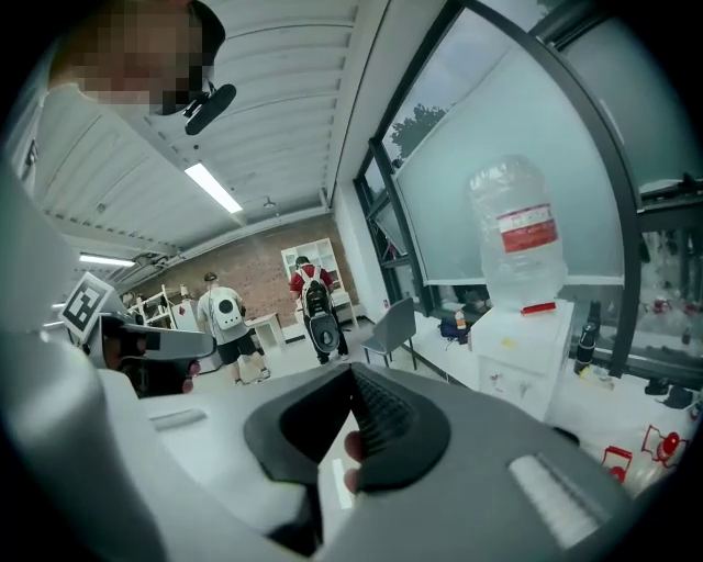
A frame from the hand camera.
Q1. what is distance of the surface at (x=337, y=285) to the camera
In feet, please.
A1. Approximately 11.8 feet

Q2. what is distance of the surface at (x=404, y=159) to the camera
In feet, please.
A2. Approximately 4.7 feet

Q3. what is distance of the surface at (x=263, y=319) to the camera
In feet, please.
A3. Approximately 9.7 feet

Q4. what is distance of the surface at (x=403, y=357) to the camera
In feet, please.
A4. Approximately 6.0 feet

